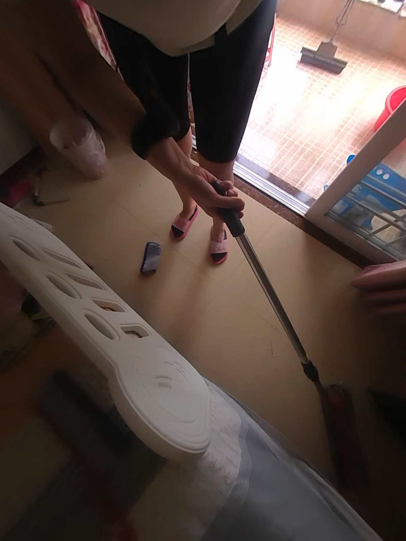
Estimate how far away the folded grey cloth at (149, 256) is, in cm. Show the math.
Endpoints: (154, 241), (146, 275)
Real size: about 20.9 cm
Size in pixels = sqrt((154 - 146)^2 + (275 - 241)^2) = 35 px
Focal length: about 190 px
Depth = focal length * real size / size in pixels = 190 * 20.9 / 35 = 113.5 cm
